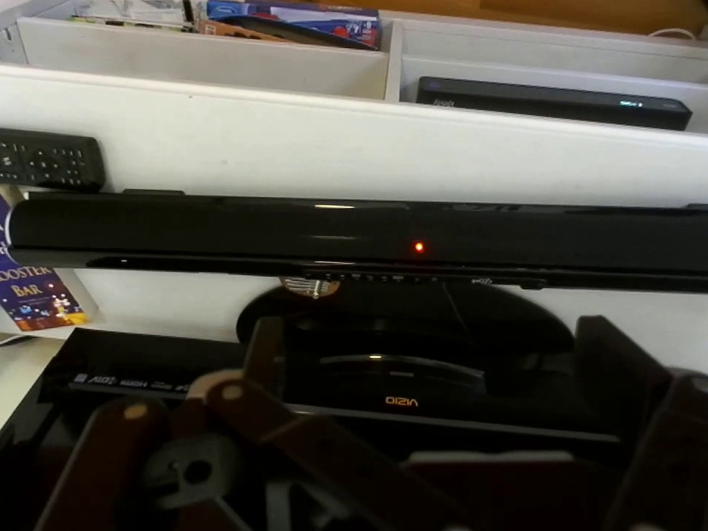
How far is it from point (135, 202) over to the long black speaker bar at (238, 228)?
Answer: It comes to 11.0 centimeters.
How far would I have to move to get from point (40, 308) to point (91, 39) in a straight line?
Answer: Around 40.9 centimeters, point to point.
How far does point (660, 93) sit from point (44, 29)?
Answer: Approximately 86.8 centimeters.
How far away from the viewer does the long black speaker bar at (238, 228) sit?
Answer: Looks like 50.8 centimeters.
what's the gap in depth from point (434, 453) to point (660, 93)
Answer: Looks like 20.3 centimeters.
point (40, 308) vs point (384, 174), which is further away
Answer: It's point (40, 308).
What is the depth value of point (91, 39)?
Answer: Depth: 77.8 centimeters.
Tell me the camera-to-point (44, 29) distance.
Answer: Roughly 77.4 centimeters.
